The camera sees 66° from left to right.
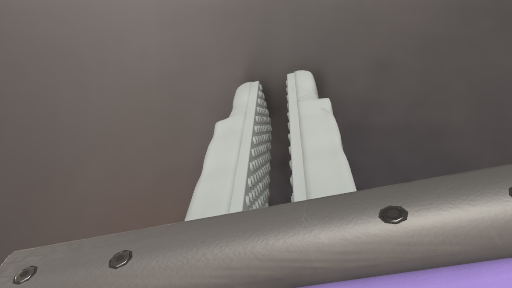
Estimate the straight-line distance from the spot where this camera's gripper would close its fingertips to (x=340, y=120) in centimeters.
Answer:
3.2

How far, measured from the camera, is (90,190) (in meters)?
0.22

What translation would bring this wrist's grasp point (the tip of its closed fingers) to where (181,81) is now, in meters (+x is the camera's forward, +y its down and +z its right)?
(0.002, -0.009, -0.046)

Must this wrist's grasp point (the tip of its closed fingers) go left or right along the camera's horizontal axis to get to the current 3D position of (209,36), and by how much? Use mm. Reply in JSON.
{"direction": "left", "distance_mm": 31}

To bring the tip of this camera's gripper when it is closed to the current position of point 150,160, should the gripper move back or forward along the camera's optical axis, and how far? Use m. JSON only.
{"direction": "forward", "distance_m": 0.024}

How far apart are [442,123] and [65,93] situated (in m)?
0.18

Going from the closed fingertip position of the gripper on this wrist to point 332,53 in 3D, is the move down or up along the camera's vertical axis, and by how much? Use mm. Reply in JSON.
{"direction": "up", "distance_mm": 20}

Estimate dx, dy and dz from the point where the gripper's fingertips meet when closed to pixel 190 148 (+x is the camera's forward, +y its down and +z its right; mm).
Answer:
(19, 22, -44)

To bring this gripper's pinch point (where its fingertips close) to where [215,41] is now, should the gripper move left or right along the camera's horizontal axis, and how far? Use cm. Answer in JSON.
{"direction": "left", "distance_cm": 2.9}

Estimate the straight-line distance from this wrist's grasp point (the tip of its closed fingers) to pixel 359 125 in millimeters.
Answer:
42

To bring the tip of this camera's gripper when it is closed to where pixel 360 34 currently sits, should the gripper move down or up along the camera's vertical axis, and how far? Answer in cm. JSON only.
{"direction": "up", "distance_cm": 2.7}

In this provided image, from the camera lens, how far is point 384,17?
16.8 cm

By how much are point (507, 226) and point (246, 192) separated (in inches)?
2.45

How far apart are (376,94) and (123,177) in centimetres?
13.7

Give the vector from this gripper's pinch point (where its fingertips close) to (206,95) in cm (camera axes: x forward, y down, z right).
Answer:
(0.5, -0.3, -3.4)

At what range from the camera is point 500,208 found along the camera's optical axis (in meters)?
0.06

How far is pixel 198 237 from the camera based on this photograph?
7.5 cm

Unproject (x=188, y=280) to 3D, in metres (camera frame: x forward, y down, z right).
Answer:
(0.066, 0.023, -0.011)

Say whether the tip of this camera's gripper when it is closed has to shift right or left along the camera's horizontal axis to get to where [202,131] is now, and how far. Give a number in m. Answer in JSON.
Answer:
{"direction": "left", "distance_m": 0.037}

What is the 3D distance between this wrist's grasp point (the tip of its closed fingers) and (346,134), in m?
0.04
